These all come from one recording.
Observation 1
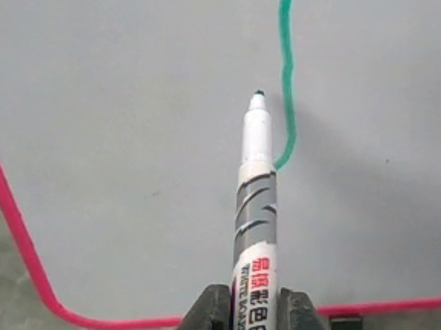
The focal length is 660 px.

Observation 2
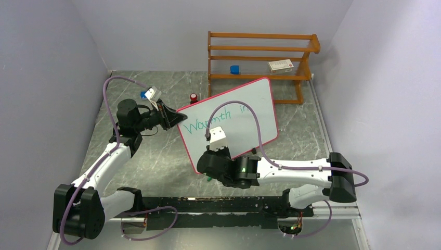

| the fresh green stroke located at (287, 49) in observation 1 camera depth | 20.3 cm |
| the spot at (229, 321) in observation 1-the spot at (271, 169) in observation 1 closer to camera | the spot at (229, 321) in observation 1 |
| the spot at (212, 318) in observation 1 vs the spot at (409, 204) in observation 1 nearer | the spot at (212, 318) in observation 1 |
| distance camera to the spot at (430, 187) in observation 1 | 23.6 cm |
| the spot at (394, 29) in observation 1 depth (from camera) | 19.8 cm |
